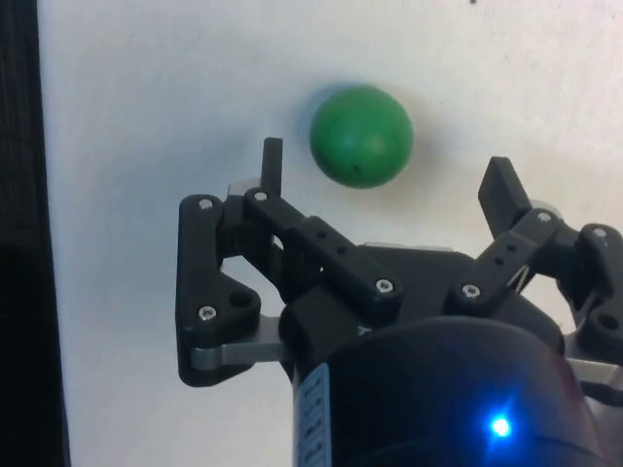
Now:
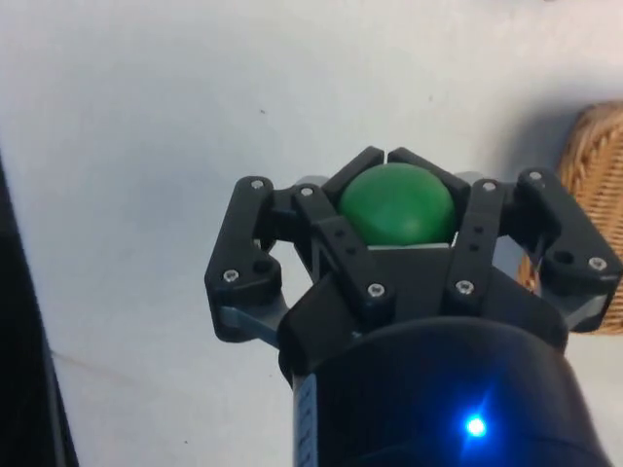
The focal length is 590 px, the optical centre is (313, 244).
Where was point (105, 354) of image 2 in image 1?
out of view
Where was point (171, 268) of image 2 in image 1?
[225, 432]
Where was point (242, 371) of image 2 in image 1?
out of view
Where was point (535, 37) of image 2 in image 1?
out of view
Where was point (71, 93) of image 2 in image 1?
[157, 275]
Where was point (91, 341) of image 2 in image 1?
out of view
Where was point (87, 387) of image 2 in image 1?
out of view
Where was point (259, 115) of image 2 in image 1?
hidden
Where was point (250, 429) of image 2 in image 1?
out of view
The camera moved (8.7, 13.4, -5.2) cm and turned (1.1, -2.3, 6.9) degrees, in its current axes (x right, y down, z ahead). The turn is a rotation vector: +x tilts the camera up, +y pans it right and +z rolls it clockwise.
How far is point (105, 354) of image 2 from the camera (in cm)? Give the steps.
Same point in image 1: out of view, so can't triangulate
Depth ≈ 55.8 cm
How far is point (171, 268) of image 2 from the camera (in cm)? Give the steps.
Same point in image 1: (225, 432)
Lens distortion: small
With the camera's turn undone = (225, 432) rotated by (-1.1, 2.3, -6.9) degrees = (272, 452)
Shift in y = 452 - 268 = 184 px
Pixels from centre = 452 - 244 = 208 px
Depth = (focal length · move down - pixels from centre · move ahead) / shift = (590 · 13.4 - 208 · (-5.2)) / 184 = (7906 - (-1081.6)) / 184 = 8987.6 / 184 = 48.8 cm
